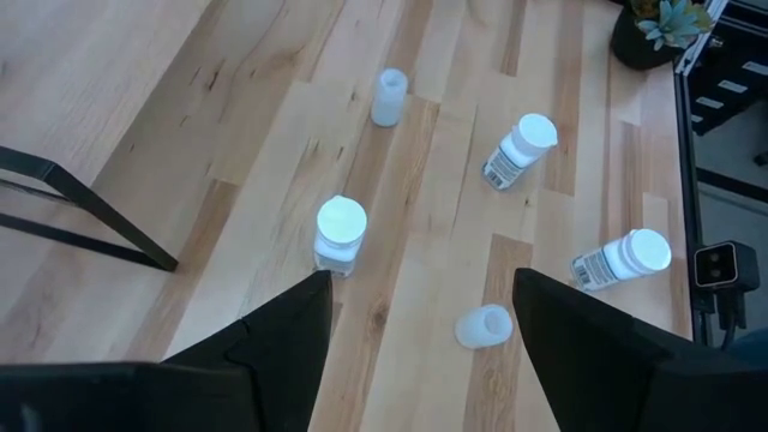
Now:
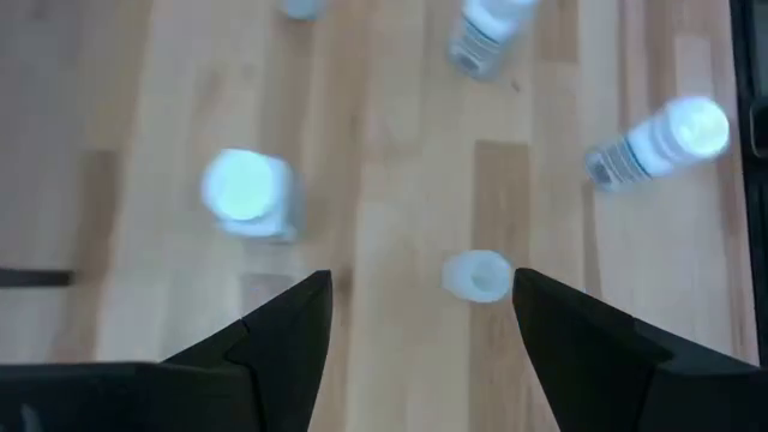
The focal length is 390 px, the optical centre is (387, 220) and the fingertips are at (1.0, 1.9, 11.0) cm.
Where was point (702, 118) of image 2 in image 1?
[653, 243]
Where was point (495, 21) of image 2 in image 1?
[519, 153]
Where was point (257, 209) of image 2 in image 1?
[350, 237]
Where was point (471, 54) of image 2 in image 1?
[499, 173]
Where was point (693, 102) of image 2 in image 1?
[647, 232]
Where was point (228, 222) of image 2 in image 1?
[321, 243]
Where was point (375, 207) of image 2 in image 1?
[412, 264]
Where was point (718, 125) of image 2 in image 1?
[663, 250]
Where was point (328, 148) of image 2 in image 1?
[387, 216]
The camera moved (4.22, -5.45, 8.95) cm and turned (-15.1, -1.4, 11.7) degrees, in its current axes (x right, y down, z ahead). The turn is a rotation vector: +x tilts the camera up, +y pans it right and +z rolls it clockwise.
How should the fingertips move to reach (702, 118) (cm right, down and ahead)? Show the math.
Match in image 1: (653, 243)
Lens distortion: small
With the camera's turn undone = (653, 243) rotated by (15.1, 1.4, -11.7) degrees = (666, 80)
Parallax in y = 80 - 118 = -38 px
Pixels from centre = 80 - 220 = -140 px
Depth = (focal length * move down - pixels from centre * move ahead) / parallax = (390 * (-5.45) - (-140) * 8.95) / (-38) = (-2125.5 - (-1253)) / (-38) = -872.5 / (-38) = 23.0 cm
Right of the camera ~ 18.8 cm
Down from the camera ~ -6.1 cm
Offset = (right, down, depth) - fingertips = (18.8, -6.1, 23.0) - (1.0, 1.9, 11.0) = (17.8, -8.0, 12.0) cm
Between the fingers? no
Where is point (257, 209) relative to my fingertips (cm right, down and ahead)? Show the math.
Match in image 1: (350, 237)
Lens distortion: small
With the camera's turn undone = (350, 237) rotated by (15.1, 1.4, -11.7) degrees = (353, 140)
Parallax in x = 353 - 257 = 96 px
Pixels from centre = 353 - 387 = -34 px
Depth = (focal length * move right - pixels from centre * move ahead) / parallax = (390 * 4.22 - (-34) * 8.95) / 96 = (1645.8 - (-304.3)) / 96 = 1950.1 / 96 = 20.3 cm
Right of the camera = (x - centre x) * depth / focal length = (257 - 387) * 20.3 / 390 = -6.8 cm
Down from the camera = (y - centre y) * depth / focal length = (209 - 220) * 20.3 / 390 = -0.6 cm
Offset = (right, down, depth) - fingertips = (-6.8, -0.6, 20.3) - (1.0, 1.9, 11.0) = (-7.8, -2.5, 9.3) cm
Between the fingers? no
